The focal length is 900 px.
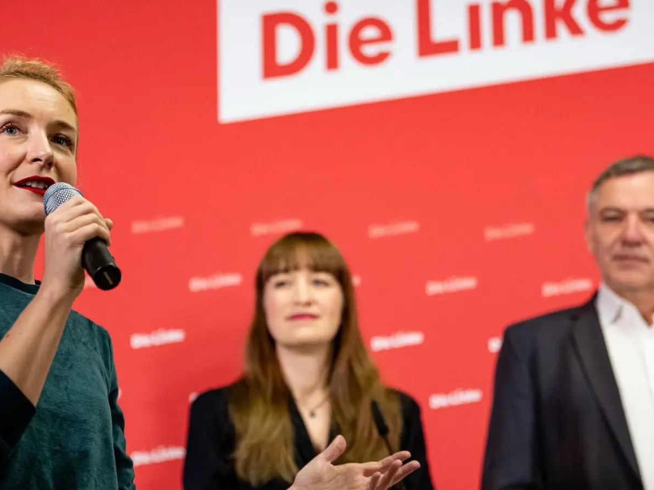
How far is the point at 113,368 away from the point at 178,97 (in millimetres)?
1808

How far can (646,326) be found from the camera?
2.75m

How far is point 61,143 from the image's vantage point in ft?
6.03

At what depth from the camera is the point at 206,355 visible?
3.29m

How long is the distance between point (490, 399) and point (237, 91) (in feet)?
4.96

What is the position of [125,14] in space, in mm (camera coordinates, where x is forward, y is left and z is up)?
(3678, 815, 933)

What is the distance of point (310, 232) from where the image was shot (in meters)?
3.10

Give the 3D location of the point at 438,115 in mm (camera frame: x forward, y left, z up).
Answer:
(3303, -412, 479)

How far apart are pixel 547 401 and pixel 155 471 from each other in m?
1.43

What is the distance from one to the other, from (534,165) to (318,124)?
2.70 ft

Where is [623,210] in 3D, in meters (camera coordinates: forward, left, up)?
(2.84, -0.95, 0.11)

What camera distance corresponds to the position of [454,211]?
10.5 feet

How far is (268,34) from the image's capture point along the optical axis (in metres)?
3.48

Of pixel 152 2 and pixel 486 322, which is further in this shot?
pixel 152 2

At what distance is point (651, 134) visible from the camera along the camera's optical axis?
310cm

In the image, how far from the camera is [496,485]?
255 cm

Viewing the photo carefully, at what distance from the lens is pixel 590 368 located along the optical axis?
8.69 ft

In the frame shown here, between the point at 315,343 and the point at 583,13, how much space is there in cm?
154

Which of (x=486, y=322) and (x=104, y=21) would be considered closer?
(x=486, y=322)

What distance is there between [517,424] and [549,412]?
0.10 m
